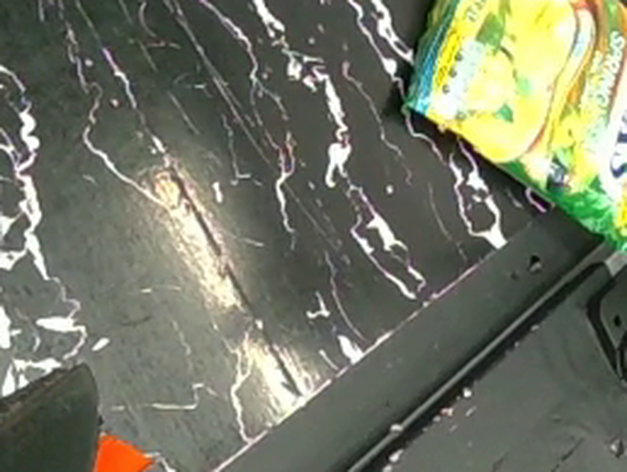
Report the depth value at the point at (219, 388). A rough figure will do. ~37 centimetres.
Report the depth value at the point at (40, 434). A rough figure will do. ~12 centimetres.
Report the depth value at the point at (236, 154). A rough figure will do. ~39 centimetres.
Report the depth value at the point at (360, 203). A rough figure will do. ~42 centimetres.
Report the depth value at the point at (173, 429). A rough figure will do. ~35 centimetres.
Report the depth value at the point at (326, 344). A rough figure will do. ~39 centimetres.
